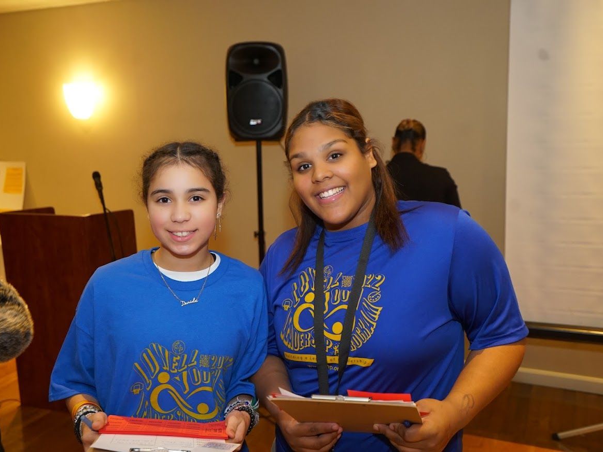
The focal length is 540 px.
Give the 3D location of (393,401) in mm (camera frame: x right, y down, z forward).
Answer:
(186, 356, 1100)

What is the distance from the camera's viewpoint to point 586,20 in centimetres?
339

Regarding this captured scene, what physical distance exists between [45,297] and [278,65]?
2400 millimetres

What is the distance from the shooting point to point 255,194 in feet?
16.6

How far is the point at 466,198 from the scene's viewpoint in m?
4.34

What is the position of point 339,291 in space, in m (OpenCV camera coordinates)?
(0.10, 0.18, 1.45)

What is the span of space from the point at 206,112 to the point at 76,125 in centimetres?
158

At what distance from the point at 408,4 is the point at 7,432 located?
425cm

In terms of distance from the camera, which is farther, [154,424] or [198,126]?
[198,126]

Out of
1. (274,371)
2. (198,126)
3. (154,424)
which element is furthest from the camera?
(198,126)

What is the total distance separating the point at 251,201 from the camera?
5.08 metres

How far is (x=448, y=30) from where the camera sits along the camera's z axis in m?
4.23

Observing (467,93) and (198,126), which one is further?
(198,126)

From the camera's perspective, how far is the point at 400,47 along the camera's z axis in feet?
14.4

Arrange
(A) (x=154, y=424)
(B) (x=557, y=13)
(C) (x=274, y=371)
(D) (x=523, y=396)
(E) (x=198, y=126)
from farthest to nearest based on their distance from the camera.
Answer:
(E) (x=198, y=126)
(D) (x=523, y=396)
(B) (x=557, y=13)
(C) (x=274, y=371)
(A) (x=154, y=424)

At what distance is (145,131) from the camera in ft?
17.7

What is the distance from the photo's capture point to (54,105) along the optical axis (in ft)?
19.0

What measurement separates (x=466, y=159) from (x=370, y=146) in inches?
115

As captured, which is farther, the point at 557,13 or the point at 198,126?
the point at 198,126

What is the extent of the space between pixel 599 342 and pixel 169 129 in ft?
13.2

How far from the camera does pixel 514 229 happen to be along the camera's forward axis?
3.68m

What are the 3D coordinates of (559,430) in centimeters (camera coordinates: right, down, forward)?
(166, 132, 352)

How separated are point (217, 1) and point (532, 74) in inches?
113
